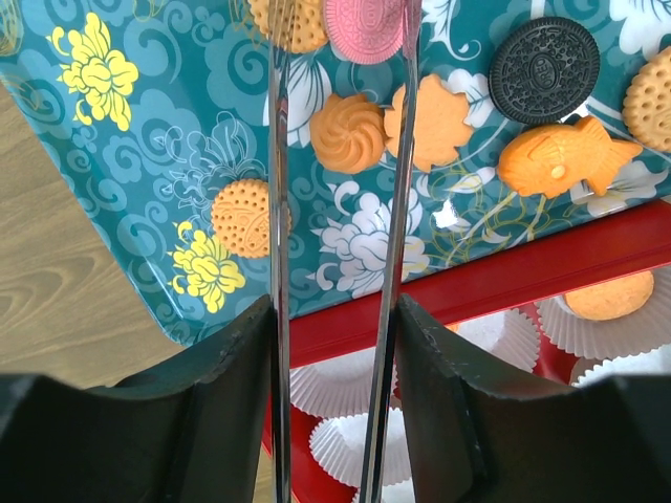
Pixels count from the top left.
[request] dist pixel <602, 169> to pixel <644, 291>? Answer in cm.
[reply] 7.4 centimeters
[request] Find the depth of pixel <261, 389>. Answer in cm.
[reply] 11.9 centimeters
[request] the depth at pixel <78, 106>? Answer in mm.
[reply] 245 millimeters
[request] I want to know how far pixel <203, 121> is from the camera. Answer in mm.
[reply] 233 millimeters
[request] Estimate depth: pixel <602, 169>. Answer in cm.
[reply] 19.5 centimeters
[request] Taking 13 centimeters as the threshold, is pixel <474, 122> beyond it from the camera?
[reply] yep
